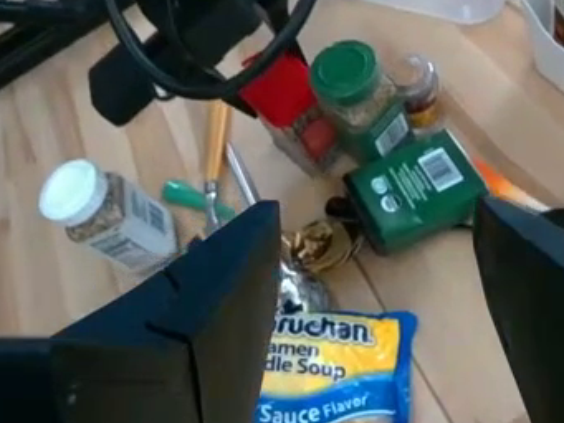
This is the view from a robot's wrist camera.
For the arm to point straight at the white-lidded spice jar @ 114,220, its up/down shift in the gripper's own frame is 5.0 in down.
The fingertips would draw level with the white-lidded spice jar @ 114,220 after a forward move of 8.9 in.
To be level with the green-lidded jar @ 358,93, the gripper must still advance 8.6 in.
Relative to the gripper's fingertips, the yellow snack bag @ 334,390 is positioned 0.5 in to the left, 7.1 in down and 5.3 in forward.
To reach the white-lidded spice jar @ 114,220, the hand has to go left.
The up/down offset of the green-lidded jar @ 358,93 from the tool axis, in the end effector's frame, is 1.3 in down.
